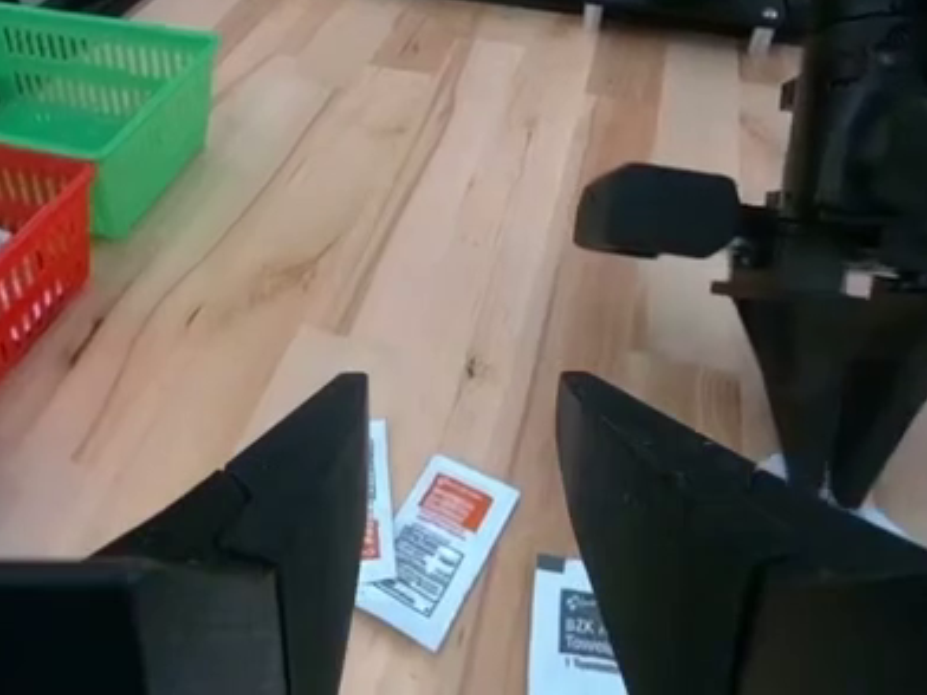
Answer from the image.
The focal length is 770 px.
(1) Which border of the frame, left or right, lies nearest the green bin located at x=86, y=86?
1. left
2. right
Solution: 1
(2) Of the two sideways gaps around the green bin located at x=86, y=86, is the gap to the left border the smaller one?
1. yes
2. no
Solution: 1
